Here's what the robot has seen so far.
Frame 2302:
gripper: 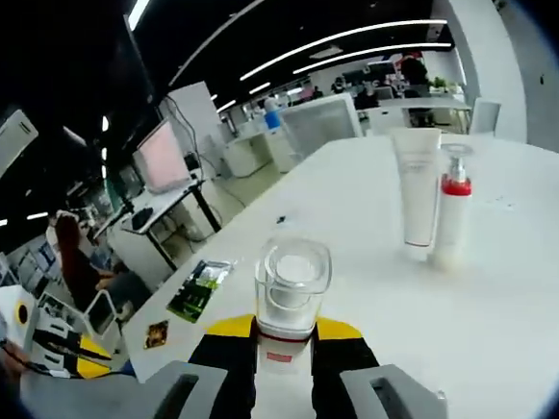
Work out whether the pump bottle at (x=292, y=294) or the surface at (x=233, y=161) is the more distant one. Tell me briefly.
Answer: It would be the surface at (x=233, y=161).
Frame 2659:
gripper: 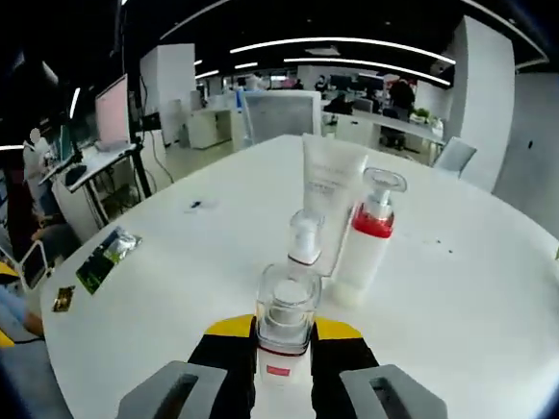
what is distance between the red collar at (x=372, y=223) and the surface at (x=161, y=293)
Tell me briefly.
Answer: roughly 27.8 cm
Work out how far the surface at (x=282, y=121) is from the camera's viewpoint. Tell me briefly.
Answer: Depth: 103.7 cm.
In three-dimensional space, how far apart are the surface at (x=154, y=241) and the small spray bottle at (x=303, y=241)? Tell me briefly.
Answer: I get 29.7 cm.
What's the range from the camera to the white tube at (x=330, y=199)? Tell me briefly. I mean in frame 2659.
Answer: Roughly 17.7 cm from the viewpoint.
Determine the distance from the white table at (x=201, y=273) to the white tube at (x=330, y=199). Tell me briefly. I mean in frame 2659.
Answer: I get 21.1 cm.
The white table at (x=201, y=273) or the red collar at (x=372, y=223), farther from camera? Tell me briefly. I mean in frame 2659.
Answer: The white table lies farther out.
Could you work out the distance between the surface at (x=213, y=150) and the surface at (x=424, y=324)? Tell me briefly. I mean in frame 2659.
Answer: I get 360.5 cm.
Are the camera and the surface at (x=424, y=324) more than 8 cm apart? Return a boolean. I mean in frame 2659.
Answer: True
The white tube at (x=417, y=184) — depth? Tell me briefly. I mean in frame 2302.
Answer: 18.8 cm or so.
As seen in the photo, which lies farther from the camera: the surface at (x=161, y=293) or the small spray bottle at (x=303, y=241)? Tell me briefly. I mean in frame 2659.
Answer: The surface at (x=161, y=293), I'd say.
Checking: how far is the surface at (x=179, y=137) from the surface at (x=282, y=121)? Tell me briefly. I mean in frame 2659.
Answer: approx 362.9 cm
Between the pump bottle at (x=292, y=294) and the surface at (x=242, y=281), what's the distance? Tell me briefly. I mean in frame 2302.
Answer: It's about 29.6 cm.
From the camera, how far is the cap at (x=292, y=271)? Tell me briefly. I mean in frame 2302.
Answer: The cap at (x=292, y=271) sits about 7.7 cm away.
